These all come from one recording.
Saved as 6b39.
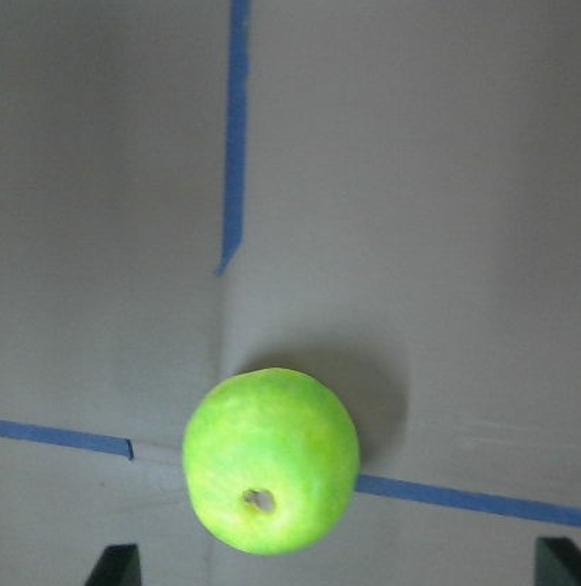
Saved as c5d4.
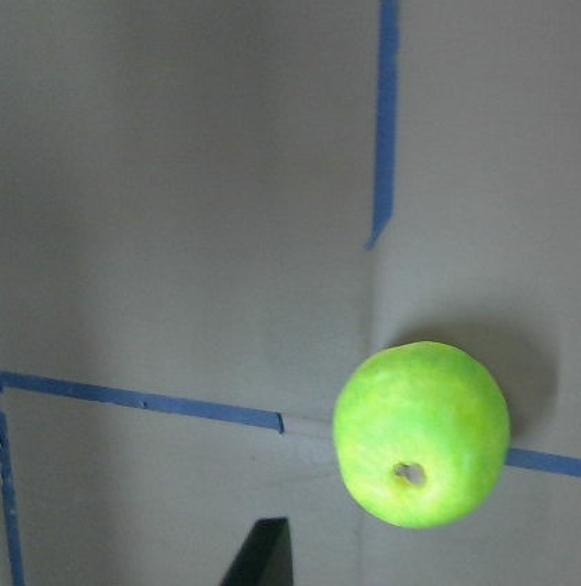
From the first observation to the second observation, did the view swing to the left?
yes

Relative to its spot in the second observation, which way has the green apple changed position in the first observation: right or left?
left

